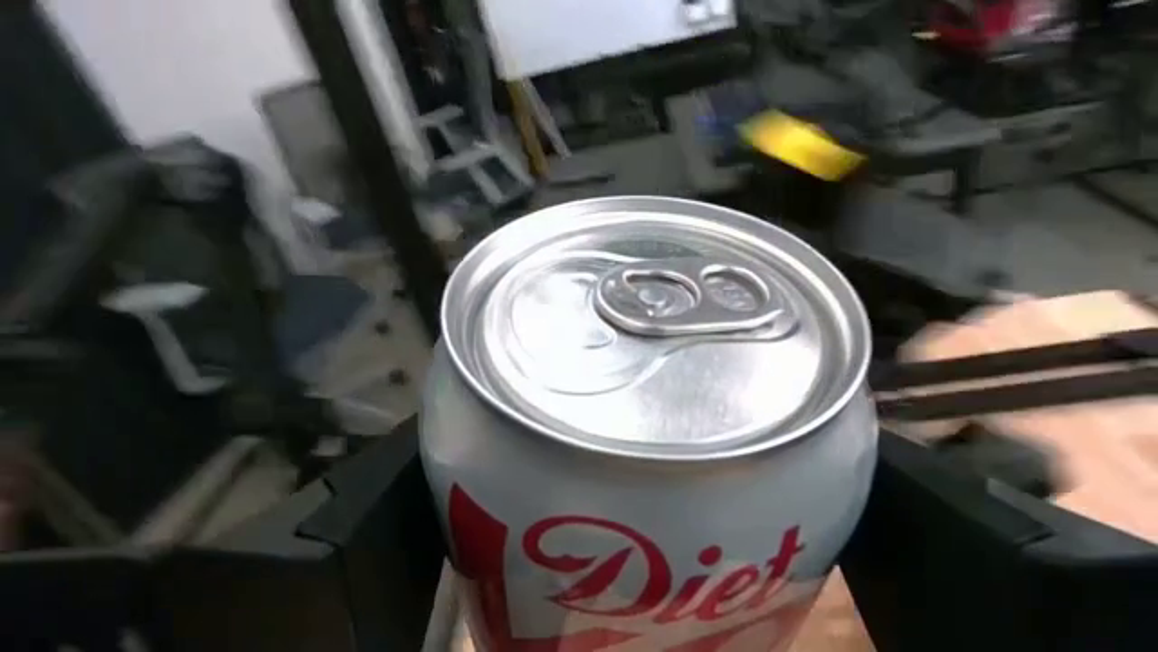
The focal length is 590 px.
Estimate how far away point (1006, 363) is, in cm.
65.0
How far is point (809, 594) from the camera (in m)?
0.09
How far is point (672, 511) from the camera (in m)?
0.07
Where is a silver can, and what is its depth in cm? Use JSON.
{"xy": [648, 419], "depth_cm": 7.1}
